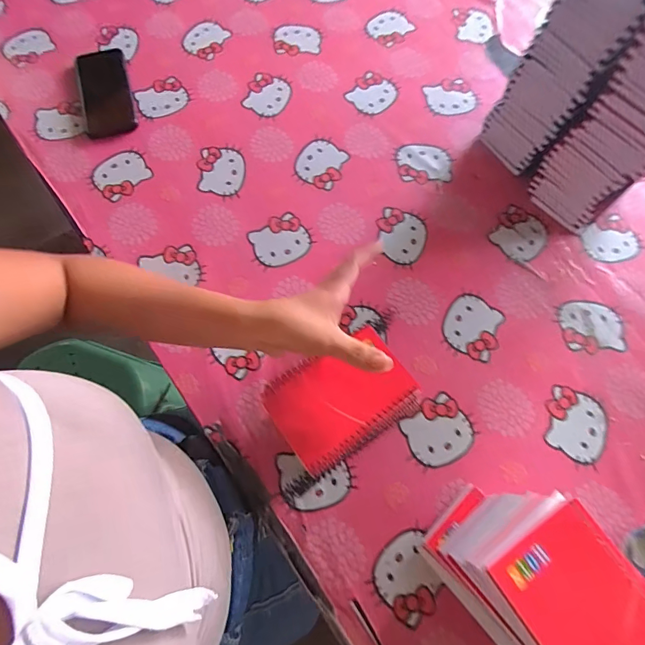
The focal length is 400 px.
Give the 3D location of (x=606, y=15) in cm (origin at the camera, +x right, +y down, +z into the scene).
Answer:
(28.7, -31.0, 40.0)

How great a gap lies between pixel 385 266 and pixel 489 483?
0.292 metres

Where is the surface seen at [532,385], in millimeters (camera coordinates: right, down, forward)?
(257, 77, 487)

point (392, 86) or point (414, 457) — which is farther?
point (392, 86)

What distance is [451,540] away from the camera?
0.416 metres

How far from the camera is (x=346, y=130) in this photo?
0.613 m

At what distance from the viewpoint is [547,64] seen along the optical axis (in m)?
0.467

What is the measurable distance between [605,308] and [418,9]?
23.83 inches

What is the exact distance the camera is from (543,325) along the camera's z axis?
1.681ft

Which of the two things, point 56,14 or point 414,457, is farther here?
point 56,14

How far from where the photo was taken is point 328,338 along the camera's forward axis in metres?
0.325

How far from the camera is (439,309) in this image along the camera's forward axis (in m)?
0.519

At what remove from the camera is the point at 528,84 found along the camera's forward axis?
1.615ft

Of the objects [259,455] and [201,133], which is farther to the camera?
[201,133]

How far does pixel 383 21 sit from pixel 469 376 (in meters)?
0.629

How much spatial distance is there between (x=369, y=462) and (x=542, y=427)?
212mm

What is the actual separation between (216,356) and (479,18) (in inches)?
28.47

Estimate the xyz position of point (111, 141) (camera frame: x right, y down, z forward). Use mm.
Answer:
(-320, -275, 601)

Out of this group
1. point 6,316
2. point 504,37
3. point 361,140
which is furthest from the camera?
point 504,37

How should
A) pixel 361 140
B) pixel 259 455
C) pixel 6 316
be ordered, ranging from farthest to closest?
pixel 361 140
pixel 259 455
pixel 6 316

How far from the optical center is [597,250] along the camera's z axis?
54.9 cm

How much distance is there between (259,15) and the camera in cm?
69.9

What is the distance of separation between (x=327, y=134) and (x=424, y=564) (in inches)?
22.97
